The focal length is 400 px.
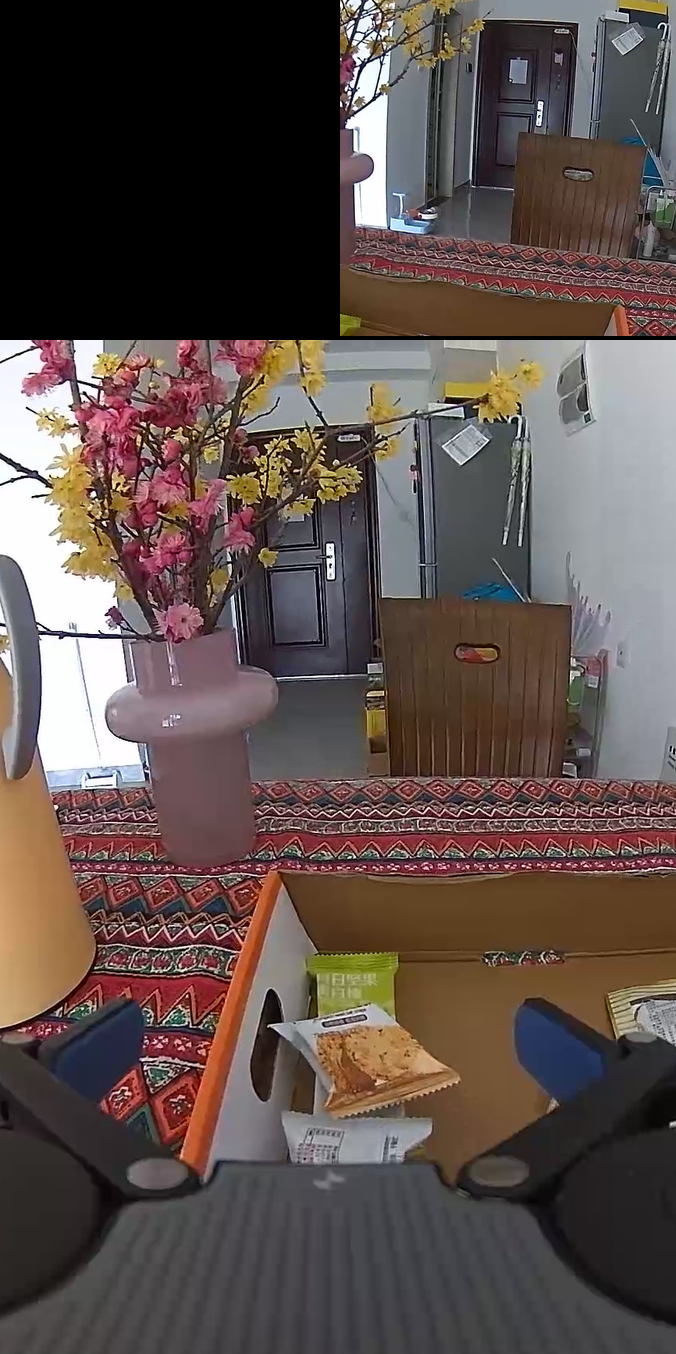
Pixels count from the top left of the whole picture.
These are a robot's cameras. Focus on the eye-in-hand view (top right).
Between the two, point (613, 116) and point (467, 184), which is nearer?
point (613, 116)

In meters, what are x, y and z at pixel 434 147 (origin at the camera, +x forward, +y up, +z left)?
(3.742, 0.203, 0.688)

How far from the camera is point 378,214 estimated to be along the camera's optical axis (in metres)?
2.915

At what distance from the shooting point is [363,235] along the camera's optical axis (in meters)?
0.680

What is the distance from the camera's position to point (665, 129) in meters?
2.779

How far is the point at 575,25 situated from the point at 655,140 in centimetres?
205.0

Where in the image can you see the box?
(460, 292)

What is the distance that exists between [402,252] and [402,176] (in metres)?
2.618

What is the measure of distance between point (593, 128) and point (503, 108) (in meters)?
1.949

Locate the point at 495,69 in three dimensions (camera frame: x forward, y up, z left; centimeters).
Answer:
(474.2, 120.2, 15.2)

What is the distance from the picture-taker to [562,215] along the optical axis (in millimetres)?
1189

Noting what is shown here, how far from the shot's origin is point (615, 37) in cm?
289.2

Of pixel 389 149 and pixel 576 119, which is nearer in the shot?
pixel 389 149

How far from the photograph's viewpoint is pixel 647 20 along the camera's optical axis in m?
2.893

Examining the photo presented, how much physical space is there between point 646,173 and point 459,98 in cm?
245.1

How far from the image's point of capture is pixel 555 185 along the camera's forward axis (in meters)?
1.198

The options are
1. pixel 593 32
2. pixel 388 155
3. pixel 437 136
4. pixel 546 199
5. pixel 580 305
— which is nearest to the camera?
pixel 580 305

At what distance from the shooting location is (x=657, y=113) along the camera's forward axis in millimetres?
2892
